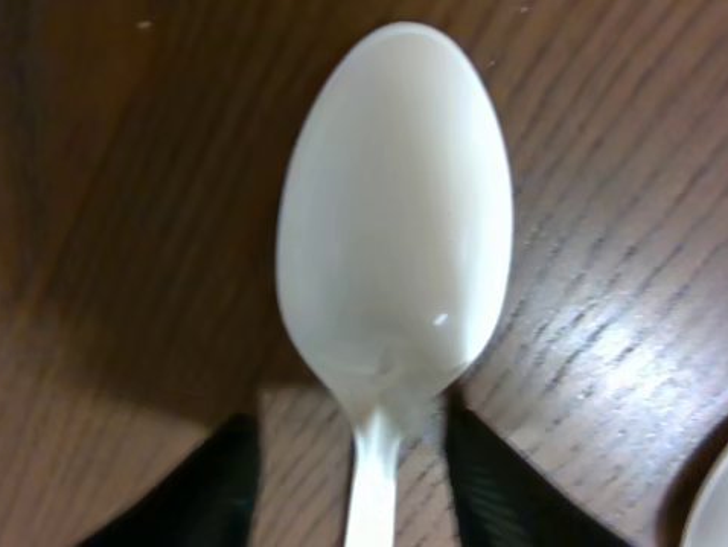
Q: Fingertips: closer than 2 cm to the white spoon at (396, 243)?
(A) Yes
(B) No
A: B
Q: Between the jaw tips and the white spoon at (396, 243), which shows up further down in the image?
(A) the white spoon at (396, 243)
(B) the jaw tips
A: B
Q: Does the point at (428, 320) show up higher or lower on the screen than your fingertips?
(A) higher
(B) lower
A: A
